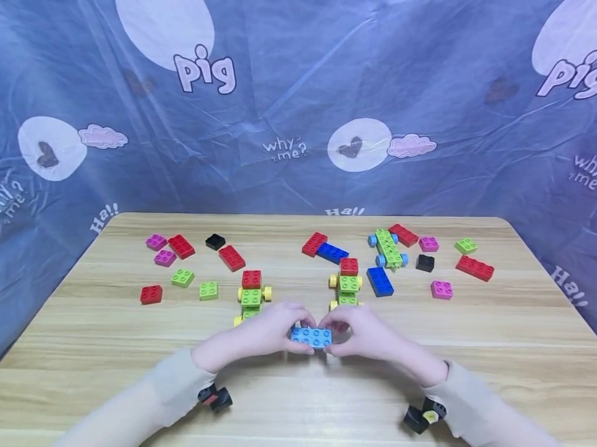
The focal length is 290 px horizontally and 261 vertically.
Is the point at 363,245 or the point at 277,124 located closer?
the point at 277,124

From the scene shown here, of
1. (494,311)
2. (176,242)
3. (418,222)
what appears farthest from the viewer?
(418,222)

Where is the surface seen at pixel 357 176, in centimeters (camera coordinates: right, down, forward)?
(12.9, -11.3, 63.0)

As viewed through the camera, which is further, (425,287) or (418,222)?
(418,222)

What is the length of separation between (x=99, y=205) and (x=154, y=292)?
0.307 m

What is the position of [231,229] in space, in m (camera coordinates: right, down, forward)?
(-0.161, 0.017, 0.687)

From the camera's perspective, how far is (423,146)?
0.572 m

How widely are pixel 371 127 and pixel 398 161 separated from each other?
0.109 meters

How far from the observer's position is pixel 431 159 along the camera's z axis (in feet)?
1.958

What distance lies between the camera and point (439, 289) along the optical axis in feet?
1.790

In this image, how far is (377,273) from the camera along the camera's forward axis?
0.582m

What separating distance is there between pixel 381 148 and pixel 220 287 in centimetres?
44.8

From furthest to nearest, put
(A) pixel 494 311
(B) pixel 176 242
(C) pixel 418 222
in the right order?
(C) pixel 418 222 > (B) pixel 176 242 > (A) pixel 494 311

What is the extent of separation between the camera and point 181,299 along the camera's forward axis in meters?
0.553

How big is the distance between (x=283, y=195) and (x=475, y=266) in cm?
44.3

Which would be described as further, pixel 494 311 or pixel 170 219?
pixel 170 219

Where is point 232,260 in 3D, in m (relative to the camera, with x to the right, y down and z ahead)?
(-0.138, 0.087, 0.605)

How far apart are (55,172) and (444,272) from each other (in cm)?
80.2

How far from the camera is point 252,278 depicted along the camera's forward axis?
0.502 metres

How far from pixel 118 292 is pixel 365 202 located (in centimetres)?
56.8

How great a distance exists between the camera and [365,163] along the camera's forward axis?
60.5 cm

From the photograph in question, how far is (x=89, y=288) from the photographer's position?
0.567 m

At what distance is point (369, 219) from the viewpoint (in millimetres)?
716
